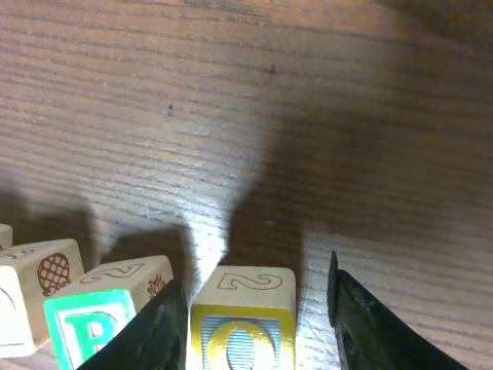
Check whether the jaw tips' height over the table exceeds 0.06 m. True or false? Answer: false
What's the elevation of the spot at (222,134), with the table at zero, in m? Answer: around 0.000 m
